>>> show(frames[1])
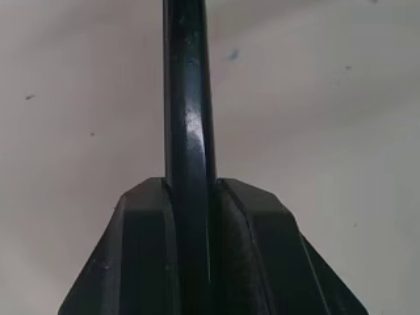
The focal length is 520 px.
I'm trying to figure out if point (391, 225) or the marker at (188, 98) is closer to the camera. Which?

The marker at (188, 98)

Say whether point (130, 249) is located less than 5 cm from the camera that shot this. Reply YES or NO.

NO

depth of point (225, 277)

Around 8.5 cm

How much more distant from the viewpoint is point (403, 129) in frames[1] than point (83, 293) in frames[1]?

Around 8.5 cm

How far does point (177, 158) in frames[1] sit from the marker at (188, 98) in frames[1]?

Around 1.3 cm

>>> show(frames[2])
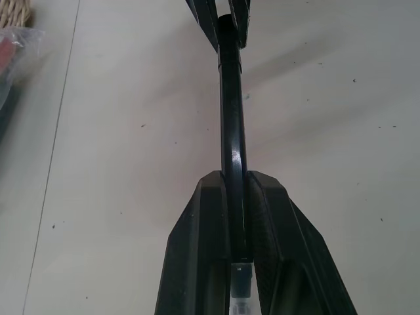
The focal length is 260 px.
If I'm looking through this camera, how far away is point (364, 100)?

Around 13.8 cm

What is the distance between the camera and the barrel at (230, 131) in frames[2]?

Around 10.1 cm

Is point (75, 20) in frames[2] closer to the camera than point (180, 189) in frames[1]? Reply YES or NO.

NO

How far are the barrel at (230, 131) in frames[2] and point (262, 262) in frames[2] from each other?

Around 5.0 cm

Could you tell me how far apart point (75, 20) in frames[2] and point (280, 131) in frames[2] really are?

Around 35.4 cm

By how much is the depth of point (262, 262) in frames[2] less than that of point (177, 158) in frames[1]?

2.4 cm

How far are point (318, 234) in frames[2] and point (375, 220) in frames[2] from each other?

Around 6.7 cm

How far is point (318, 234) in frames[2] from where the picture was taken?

Around 6.6 cm

